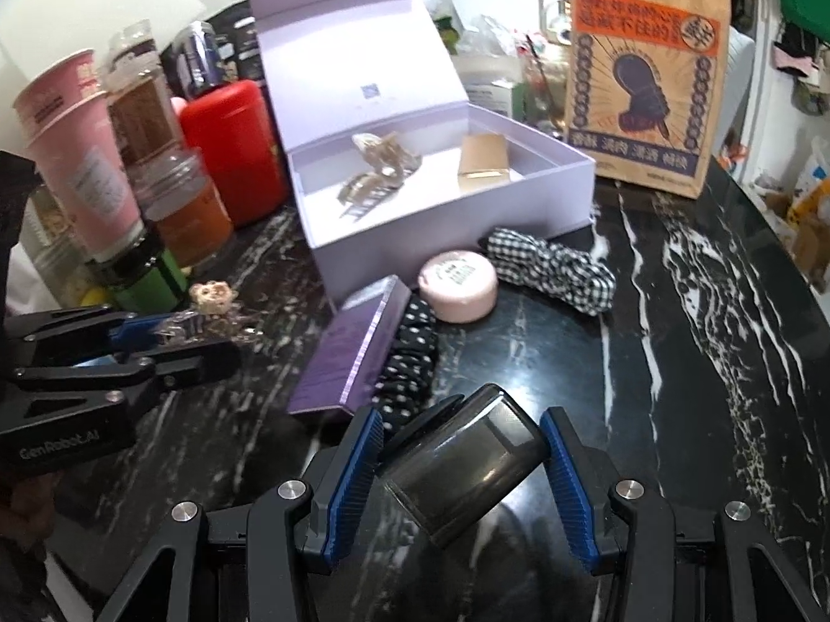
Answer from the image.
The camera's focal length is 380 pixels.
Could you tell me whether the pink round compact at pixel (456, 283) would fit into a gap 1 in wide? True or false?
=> false
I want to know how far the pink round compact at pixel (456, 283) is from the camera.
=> ~9 in
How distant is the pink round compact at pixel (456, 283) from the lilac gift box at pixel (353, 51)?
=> ~14 in
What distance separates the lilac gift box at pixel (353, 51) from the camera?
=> ~15 in
